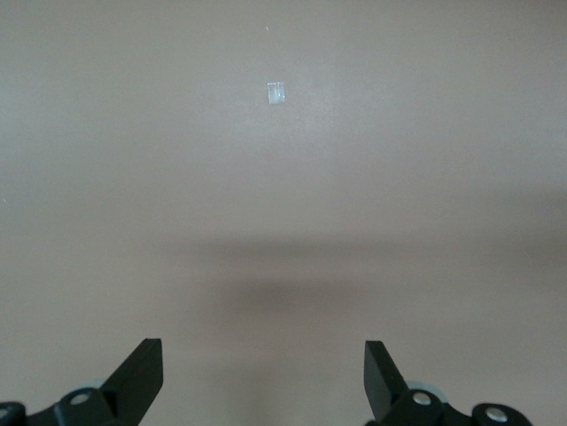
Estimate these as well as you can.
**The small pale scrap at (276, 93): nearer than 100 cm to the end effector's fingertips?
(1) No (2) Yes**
(2) Yes

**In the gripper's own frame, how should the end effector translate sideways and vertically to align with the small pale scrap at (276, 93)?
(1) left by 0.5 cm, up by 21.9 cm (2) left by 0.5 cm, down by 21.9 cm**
(1) left by 0.5 cm, up by 21.9 cm

